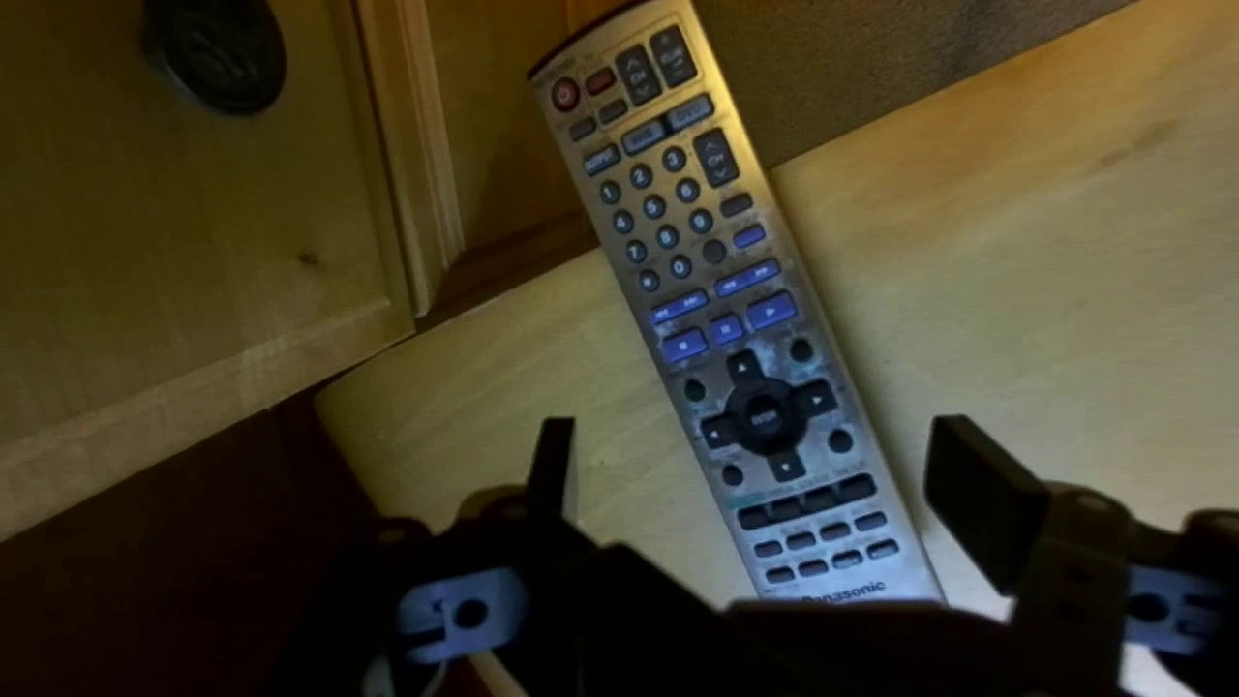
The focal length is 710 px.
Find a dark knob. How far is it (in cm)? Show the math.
Location: (218, 53)
Endpoints: (160, 58), (286, 58)
Size in pixels = 286 - 160 = 126 px
Physical size ≈ 3.0 cm
Distance from the camera = focal length · physical size / size in pixels = 710 · 3.0 / 126 = 16.9 cm
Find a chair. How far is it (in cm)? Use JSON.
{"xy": [1045, 252], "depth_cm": 17.4}
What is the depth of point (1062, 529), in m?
0.11
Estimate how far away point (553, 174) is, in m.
0.34
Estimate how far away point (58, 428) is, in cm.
14.8
